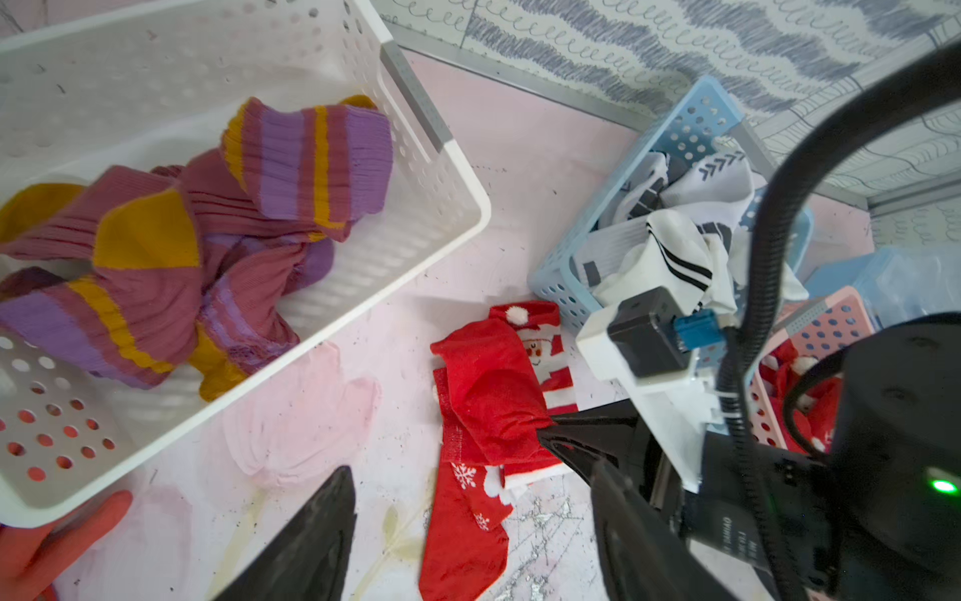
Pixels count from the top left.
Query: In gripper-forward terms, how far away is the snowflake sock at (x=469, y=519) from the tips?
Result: 11.2 centimeters
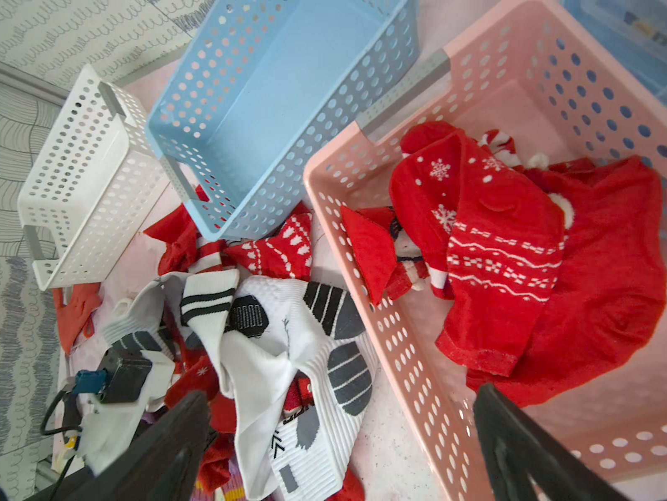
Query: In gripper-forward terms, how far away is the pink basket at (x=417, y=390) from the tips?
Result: 8.9 centimeters
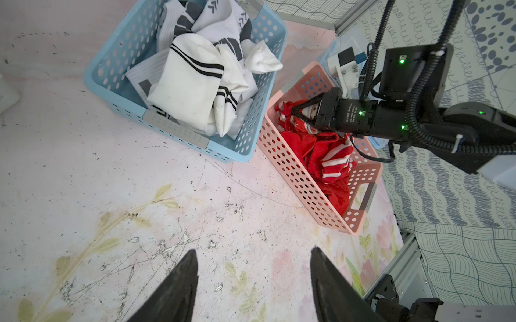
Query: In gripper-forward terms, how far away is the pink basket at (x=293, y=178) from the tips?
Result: 24.2 centimeters
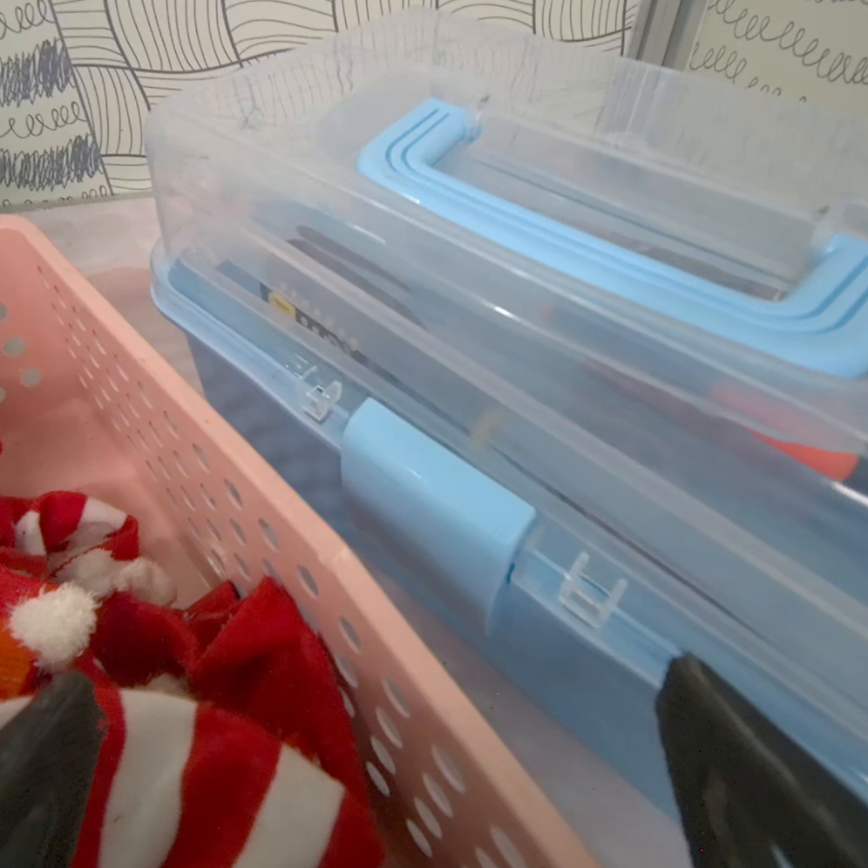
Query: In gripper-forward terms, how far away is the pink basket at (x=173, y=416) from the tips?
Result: 6.3 centimeters
